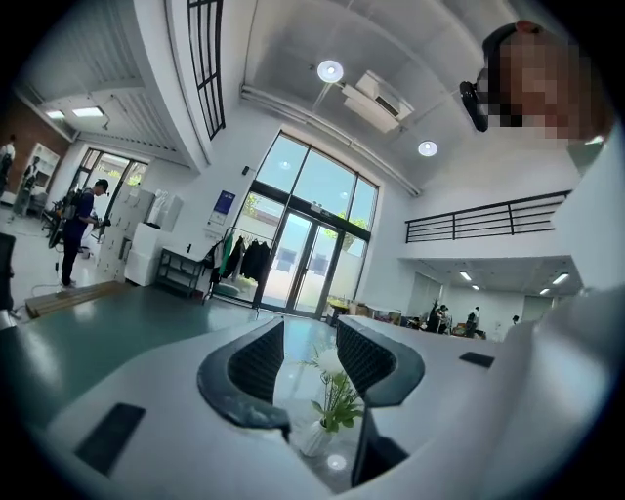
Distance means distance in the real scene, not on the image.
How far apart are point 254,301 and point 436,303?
264.74 inches

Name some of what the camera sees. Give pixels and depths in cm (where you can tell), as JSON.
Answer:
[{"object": "black-railed balcony", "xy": [487, 220]}, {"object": "clothes rack", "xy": [239, 262], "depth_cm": 250.0}]

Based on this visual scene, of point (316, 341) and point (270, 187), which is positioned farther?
point (270, 187)

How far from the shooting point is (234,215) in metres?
2.66

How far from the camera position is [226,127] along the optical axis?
2591 millimetres

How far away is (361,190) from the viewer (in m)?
4.36

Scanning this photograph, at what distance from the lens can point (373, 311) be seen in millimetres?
3275

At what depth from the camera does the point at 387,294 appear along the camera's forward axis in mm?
4077

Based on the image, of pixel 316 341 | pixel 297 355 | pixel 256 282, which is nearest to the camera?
pixel 297 355

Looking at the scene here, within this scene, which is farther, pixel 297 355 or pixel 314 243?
pixel 314 243

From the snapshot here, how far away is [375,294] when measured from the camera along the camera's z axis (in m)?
3.90

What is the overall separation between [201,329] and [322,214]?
132.07 inches

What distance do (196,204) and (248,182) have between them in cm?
112.9

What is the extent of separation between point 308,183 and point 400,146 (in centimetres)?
360.9

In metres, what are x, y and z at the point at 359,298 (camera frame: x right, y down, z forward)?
(1.329, 1.417, 3.771)

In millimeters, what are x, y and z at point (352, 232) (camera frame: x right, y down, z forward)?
(1149, -380, 4025)

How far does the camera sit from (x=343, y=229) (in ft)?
12.95

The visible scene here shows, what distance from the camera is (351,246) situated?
4077mm
